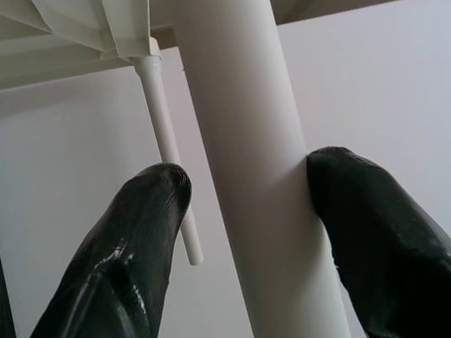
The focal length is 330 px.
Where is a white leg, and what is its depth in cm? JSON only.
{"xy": [225, 30], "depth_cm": 8.7}
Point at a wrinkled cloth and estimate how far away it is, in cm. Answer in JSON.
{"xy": [105, 261], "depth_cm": 5.9}
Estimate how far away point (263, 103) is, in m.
0.088
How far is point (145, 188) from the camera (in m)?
0.075
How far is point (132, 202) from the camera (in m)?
0.070
